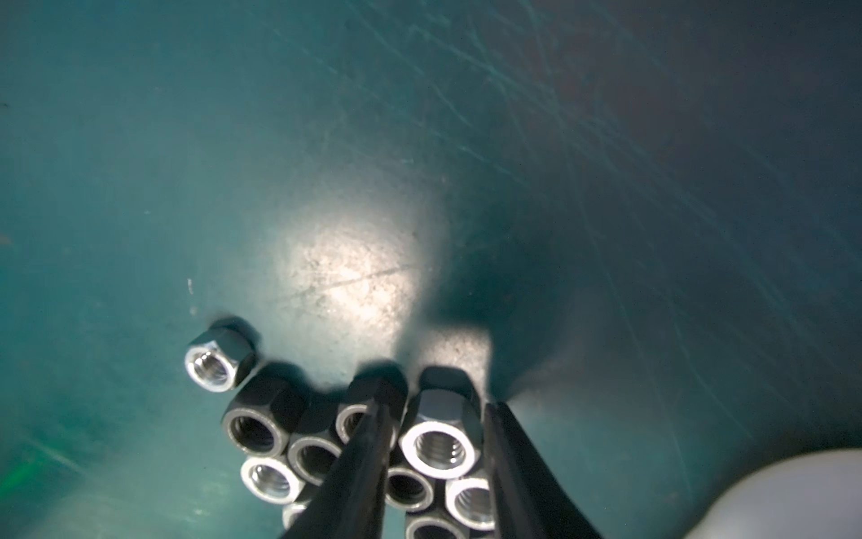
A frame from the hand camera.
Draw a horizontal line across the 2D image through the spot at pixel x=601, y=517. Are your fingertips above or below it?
Above
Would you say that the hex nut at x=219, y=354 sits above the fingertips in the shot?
Yes
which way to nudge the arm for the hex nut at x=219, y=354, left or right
Left
